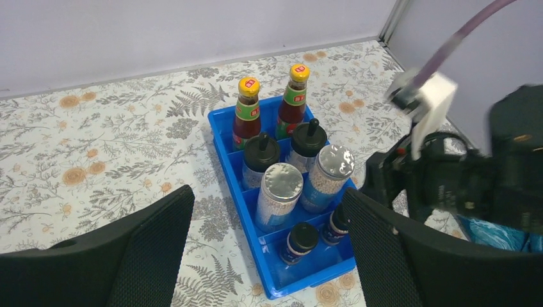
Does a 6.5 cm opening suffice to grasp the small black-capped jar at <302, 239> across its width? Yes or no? yes
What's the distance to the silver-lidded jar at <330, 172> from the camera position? The distance between the lens and the silver-lidded jar at <330, 172> is 40.0 cm.
